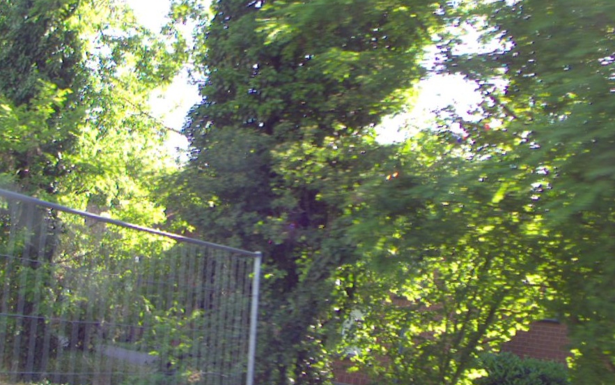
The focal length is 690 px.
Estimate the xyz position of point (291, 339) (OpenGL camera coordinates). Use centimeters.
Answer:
(-16, -147, -720)

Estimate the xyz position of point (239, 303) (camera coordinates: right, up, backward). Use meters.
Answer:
(-0.72, -1.14, -7.38)

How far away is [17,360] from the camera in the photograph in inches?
356

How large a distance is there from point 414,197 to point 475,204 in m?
1.00

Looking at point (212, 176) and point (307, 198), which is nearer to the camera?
point (212, 176)

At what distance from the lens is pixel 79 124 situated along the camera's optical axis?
7983mm

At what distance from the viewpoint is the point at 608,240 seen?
644 centimetres

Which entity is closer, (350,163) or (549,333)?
(350,163)

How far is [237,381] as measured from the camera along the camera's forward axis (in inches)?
270

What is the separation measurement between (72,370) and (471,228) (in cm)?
840

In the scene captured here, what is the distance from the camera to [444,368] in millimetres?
10752

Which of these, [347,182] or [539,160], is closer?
[539,160]

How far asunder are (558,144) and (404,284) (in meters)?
1.83

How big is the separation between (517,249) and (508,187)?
0.61m

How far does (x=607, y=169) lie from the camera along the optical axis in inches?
175

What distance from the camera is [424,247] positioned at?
6.32 m

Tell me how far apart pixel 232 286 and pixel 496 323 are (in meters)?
5.63

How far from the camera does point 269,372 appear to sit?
708 cm

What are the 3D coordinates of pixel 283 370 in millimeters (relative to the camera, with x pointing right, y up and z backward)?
(-241, -1842, -7380)

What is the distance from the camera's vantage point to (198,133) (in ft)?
22.8

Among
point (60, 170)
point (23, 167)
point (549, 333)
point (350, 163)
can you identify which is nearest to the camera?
point (350, 163)

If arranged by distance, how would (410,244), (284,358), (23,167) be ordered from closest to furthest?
(410,244)
(284,358)
(23,167)

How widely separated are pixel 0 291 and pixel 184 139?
432 cm
